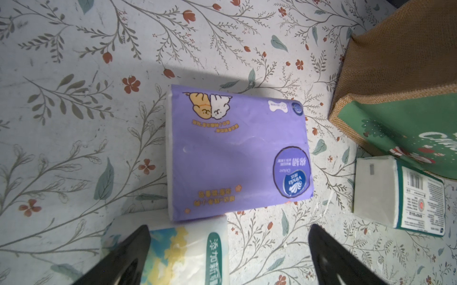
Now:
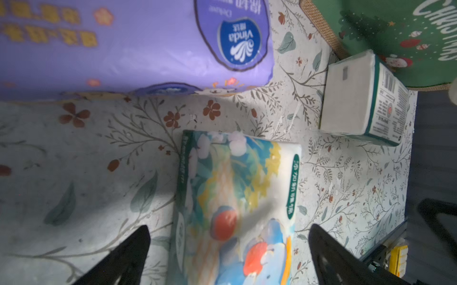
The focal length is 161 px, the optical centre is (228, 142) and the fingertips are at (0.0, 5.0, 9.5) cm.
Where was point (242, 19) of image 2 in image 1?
[296, 171]
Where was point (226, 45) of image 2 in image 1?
[287, 186]
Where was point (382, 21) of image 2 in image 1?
[396, 132]
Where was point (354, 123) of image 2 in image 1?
[385, 216]
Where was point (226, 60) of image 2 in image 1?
[287, 193]
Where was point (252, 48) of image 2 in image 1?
[301, 185]
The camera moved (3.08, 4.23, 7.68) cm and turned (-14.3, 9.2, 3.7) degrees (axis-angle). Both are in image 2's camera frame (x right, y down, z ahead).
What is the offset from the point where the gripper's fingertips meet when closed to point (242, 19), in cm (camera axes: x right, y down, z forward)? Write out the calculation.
In image 1: (296, 171)
Lens distortion: small, but non-square pixels can throw off triangulation
Depth ≈ 8.2 cm
Right of the camera ≈ 0.7 cm
Down from the camera ≈ -5.9 cm
Offset = (right, down, depth) - fingertips = (0.7, -5.9, 8.2) - (0.0, 5.0, 9.5) = (0.7, -10.9, -1.3) cm
Would the fingertips close on that exact spot? no
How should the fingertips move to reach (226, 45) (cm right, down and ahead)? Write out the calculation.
In image 1: (287, 186)
Lens distortion: small, but non-square pixels can throw off triangulation
Depth ≈ 7.9 cm
Right of the camera ≈ -0.1 cm
Down from the camera ≈ -4.5 cm
Offset = (right, down, depth) - fingertips = (-0.1, -4.5, 7.9) - (0.0, 5.0, 9.5) = (-0.1, -9.5, -1.6) cm
Would the fingertips close on that exact spot? no
